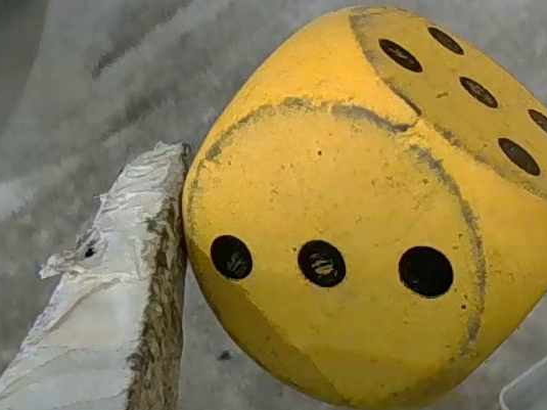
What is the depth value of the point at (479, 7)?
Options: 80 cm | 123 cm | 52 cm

80 cm

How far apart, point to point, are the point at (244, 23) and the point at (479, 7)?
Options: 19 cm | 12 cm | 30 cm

30 cm

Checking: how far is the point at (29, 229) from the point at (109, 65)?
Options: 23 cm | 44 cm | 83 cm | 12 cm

23 cm

